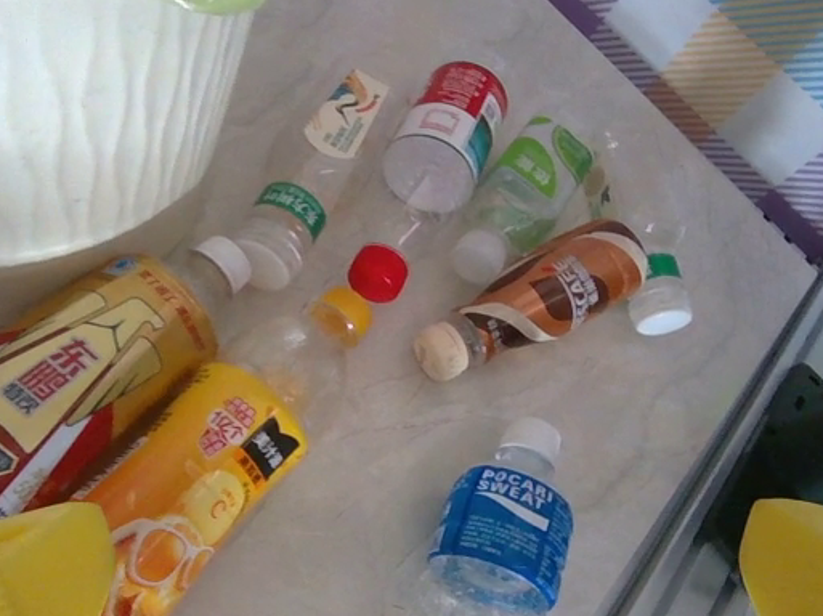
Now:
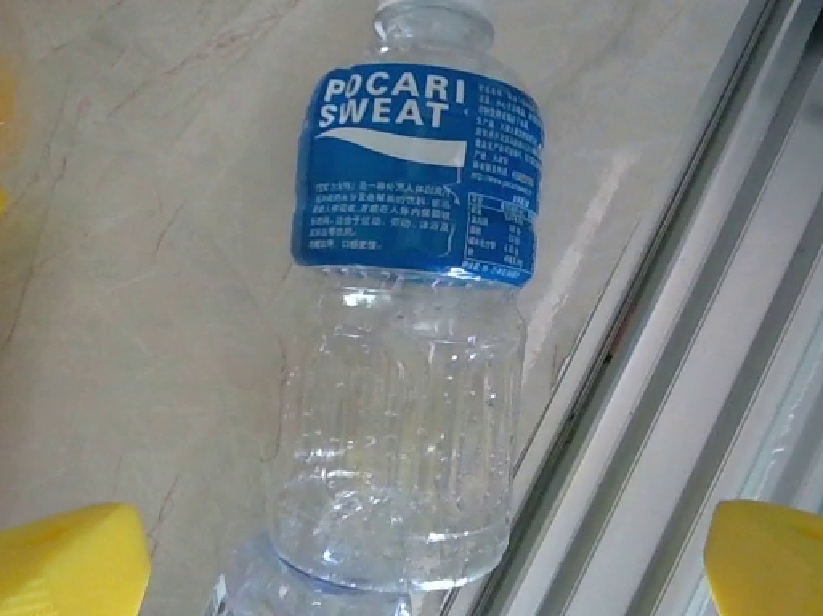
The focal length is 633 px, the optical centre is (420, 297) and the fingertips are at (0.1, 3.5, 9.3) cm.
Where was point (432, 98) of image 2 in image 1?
[538, 495]
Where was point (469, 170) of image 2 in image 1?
[547, 534]
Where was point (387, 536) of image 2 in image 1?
out of view
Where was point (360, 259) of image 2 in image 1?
[488, 558]
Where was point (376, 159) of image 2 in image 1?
[508, 513]
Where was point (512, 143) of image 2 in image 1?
[564, 529]
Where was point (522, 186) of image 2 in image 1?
[563, 553]
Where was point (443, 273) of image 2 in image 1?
[526, 579]
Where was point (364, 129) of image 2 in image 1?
[504, 497]
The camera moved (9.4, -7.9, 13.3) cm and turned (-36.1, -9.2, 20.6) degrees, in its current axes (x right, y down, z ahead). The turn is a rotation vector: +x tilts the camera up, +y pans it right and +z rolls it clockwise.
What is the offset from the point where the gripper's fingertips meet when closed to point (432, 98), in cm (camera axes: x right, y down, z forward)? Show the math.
In image 1: (538, 495)
Lens distortion: small
Corrected for the turn = (538, 495) rotated by (36.1, 9.2, -20.6) degrees = (645, 9)
Parallax in x = 645 - 432 = 213 px
Pixels from centre = 645 - 420 = 225 px
Depth = (focal length · move right - pixels from centre · move ahead) / parallax = (633 · 9.4 - 225 · 13.3) / 213 = (5950.2 - 2992.5) / 213 = 2957.7 / 213 = 13.9 cm
Right of the camera = (x - centre x) · depth / focal length = (432 - 420) · 13.9 / 633 = 0.3 cm
Down from the camera = (y - centre y) · depth / focal length = (98 - 297) · 13.9 / 633 = -4.4 cm
Offset = (right, down, depth) - fingertips = (0.3, -4.4, 13.9) - (0.1, 3.5, 9.3) = (0.2, -7.9, 4.6) cm
Between the fingers? no
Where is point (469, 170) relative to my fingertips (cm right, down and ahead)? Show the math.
In image 1: (547, 534)
Lens distortion: small
Corrected for the turn = (547, 534) rotated by (36.1, 9.2, -20.6) degrees = (662, 46)
Parallax in x = 662 - 469 = 193 px
Pixels from centre = 662 - 420 = 242 px
Depth = (focal length · move right - pixels from centre · move ahead) / parallax = (633 · 9.4 - 242 · 13.3) / 193 = (5950.2 - 3218.6) / 193 = 2731.6 / 193 = 14.2 cm
Right of the camera = (x - centre x) · depth / focal length = (469 - 420) · 14.2 / 633 = 1.1 cm
Down from the camera = (y - centre y) · depth / focal length = (170 - 297) · 14.2 / 633 = -2.8 cm
Offset = (right, down, depth) - fingertips = (1.1, -2.8, 14.2) - (0.1, 3.5, 9.3) = (1.0, -6.3, 4.9) cm
Between the fingers? no
